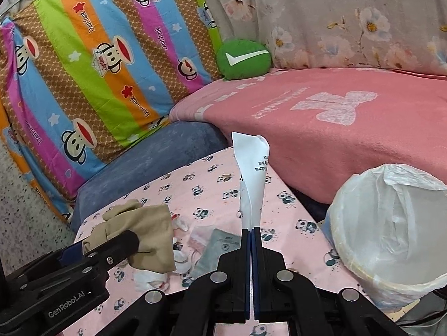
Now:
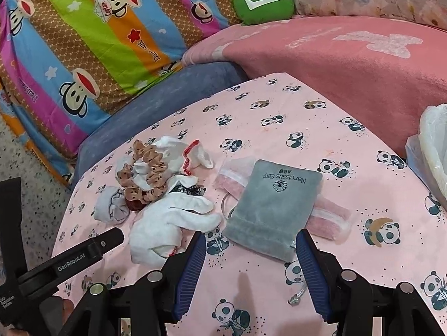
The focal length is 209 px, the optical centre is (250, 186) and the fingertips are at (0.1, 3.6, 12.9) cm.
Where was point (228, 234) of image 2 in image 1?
[194, 275]
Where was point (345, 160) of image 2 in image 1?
[272, 228]
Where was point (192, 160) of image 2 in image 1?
[173, 224]
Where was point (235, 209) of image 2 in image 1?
[198, 261]
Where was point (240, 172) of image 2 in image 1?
[203, 236]
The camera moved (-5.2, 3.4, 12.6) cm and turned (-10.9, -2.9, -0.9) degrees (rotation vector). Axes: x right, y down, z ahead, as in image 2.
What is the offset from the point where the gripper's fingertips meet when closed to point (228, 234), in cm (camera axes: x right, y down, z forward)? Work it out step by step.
In image 1: (194, 275)
Lens distortion: too large to triangulate
Depth by eye ≈ 18.7 cm
Right of the camera ≈ -2.1 cm
Down from the camera ≈ 4.4 cm
From the fingertips = (right, down, depth) − fingertips = (-2.1, 4.4, 18.7) − (0.1, 3.6, 12.9) = (-2.2, 0.8, 5.8) cm
Would closing now pinch that exact spot? no
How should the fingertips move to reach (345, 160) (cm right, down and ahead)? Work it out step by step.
In image 1: (272, 228)
Lens distortion: too large to triangulate
Depth by eye ≈ 21.3 cm
Right of the camera ≈ 10.5 cm
Down from the camera ≈ -2.9 cm
From the fingertips = (right, down, depth) − fingertips = (10.5, -2.9, 21.3) − (0.1, 3.6, 12.9) = (10.4, -6.5, 8.4) cm
Would closing now pinch that exact spot? no
